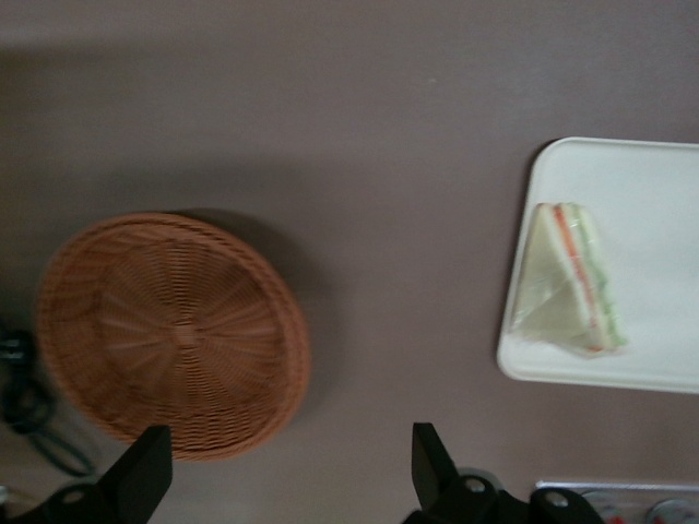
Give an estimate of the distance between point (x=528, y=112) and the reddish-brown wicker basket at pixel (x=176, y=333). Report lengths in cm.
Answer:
The estimated distance from the reddish-brown wicker basket at pixel (x=176, y=333) to point (x=528, y=112) is 44.0 centimetres.
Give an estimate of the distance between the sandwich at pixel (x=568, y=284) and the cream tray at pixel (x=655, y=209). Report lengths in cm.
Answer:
The estimated distance from the cream tray at pixel (x=655, y=209) to the sandwich at pixel (x=568, y=284) is 10.9 centimetres.
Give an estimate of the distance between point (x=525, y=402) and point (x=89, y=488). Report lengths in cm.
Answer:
The estimated distance from point (x=89, y=488) to point (x=525, y=402) is 49.3 centimetres.
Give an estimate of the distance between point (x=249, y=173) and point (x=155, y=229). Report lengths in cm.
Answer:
The estimated distance from point (x=155, y=229) to point (x=249, y=173) is 10.8 centimetres.
